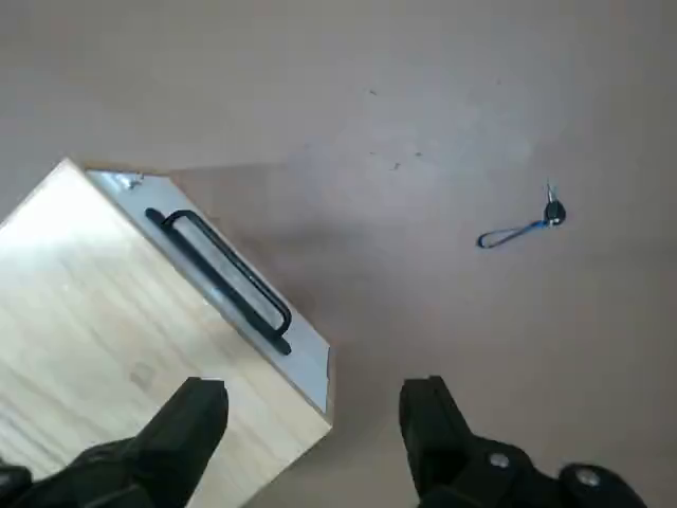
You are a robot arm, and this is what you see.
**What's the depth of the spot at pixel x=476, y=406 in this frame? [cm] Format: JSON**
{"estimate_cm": 62}

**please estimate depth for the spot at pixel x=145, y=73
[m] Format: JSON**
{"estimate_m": 0.54}

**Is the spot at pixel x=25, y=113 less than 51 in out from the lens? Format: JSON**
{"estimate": true}

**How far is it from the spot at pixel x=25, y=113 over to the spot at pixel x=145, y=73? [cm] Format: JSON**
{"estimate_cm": 17}

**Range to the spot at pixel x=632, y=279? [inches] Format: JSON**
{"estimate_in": 23}

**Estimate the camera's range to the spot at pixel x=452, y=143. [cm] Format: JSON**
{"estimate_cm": 55}

